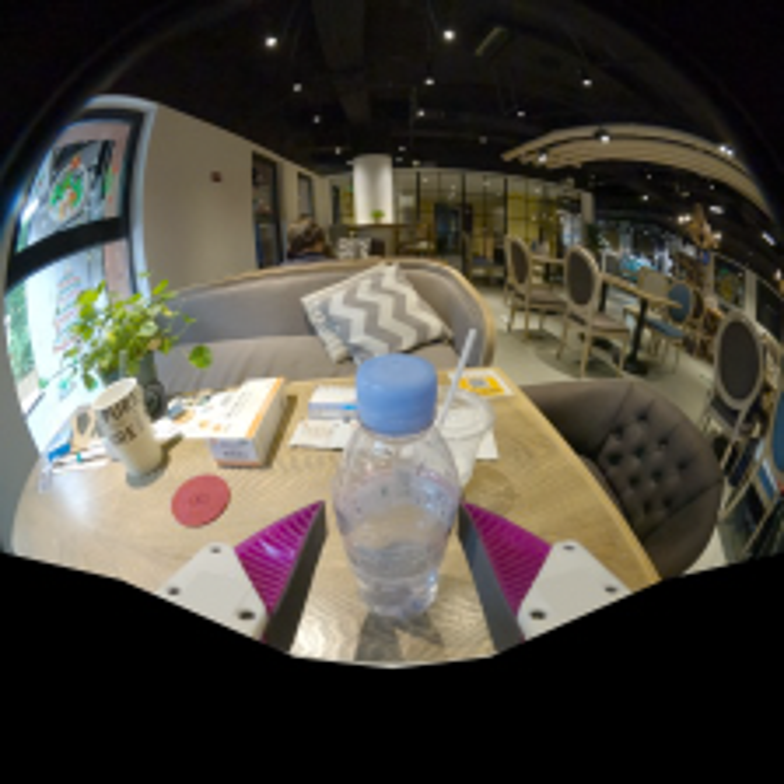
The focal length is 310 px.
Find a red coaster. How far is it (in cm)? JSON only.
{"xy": [197, 502], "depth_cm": 30.6}
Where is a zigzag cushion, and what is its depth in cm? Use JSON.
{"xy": [379, 313], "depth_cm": 117.3}
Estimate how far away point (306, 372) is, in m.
1.123
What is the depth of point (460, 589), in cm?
22.6
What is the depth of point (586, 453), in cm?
70.8
